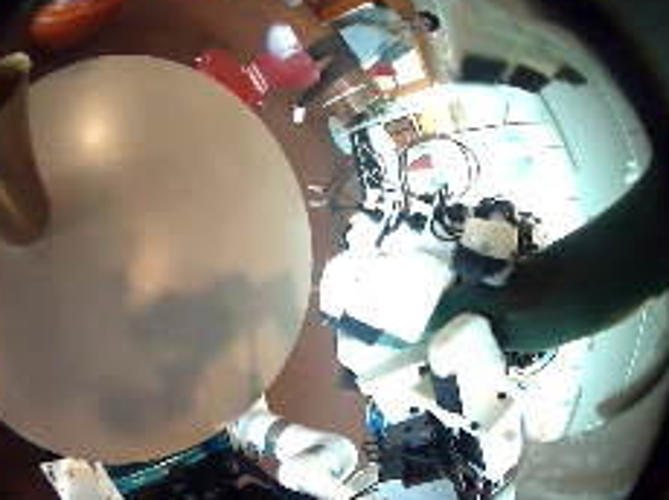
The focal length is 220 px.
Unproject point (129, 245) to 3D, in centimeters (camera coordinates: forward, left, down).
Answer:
(26.3, 33.1, -2.5)

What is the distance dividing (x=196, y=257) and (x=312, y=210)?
1.796 m

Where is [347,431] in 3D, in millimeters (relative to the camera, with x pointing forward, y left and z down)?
(2002, -248, 2089)

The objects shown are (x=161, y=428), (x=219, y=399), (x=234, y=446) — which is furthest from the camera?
(x=234, y=446)

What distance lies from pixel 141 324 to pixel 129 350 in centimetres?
4.9

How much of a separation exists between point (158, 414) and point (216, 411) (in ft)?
0.407

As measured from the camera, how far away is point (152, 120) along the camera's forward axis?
323 millimetres

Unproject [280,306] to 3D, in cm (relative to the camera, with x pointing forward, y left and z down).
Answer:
(53.0, 13.6, 14.3)

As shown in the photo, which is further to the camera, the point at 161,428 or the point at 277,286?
the point at 277,286

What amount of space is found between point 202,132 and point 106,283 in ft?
1.271

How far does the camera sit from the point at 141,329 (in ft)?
0.810

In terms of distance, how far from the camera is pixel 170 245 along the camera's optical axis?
32.7 centimetres

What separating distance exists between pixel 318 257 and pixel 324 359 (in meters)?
0.965

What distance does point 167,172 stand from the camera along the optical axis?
1.127 ft

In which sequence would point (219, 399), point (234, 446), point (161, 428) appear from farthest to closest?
1. point (234, 446)
2. point (219, 399)
3. point (161, 428)

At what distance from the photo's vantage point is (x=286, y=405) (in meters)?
1.353

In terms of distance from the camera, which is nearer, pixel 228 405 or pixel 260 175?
pixel 228 405

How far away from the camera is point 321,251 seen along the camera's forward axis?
2118 mm

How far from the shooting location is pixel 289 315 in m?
0.551

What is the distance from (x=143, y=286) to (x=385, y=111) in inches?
160.00

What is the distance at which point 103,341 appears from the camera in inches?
7.44

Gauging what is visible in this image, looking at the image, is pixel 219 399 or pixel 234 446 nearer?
pixel 219 399

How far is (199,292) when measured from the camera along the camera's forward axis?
0.357 meters
